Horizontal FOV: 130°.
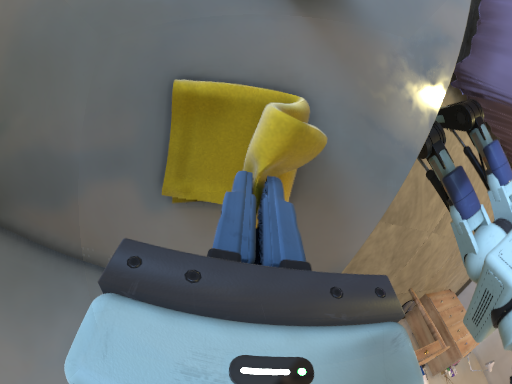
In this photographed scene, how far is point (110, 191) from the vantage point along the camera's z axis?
0.728 ft

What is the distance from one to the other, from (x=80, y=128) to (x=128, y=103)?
2.59 inches

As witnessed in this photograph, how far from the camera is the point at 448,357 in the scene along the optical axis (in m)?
1.28

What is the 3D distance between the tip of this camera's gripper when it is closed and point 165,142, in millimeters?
111

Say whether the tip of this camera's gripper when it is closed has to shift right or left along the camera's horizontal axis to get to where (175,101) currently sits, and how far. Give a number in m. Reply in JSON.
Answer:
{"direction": "left", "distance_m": 0.067}

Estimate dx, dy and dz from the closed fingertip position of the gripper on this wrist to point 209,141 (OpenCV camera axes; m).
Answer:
(-0.042, -0.046, 0.045)

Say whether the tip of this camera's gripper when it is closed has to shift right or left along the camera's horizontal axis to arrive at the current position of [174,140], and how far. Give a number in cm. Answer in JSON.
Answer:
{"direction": "left", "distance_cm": 7.3}

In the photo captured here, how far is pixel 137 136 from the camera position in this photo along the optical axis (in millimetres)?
195

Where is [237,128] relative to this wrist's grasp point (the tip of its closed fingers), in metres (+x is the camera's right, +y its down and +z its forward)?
(-0.016, -0.056, 0.042)

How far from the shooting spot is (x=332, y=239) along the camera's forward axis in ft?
0.97

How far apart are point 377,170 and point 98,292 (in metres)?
0.41

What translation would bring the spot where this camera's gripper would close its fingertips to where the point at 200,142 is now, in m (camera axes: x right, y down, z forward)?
(-0.050, -0.045, 0.045)

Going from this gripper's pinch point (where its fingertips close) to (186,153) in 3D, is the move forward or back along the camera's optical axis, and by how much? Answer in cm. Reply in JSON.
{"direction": "forward", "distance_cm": 4.7}

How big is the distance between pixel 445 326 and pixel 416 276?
865 millimetres

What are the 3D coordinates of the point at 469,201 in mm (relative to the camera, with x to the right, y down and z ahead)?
(500, 22, 362)

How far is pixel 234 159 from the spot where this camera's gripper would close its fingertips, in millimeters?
68

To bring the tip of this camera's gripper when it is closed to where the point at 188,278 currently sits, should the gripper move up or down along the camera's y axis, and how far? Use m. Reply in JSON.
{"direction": "down", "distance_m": 0.024}

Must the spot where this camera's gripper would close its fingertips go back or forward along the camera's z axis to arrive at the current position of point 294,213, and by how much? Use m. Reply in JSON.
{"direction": "back", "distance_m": 0.040}

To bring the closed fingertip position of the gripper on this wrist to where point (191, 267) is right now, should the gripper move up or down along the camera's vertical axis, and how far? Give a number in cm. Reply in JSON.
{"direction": "down", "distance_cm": 2.2}

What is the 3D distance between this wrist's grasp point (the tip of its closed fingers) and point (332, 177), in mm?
125
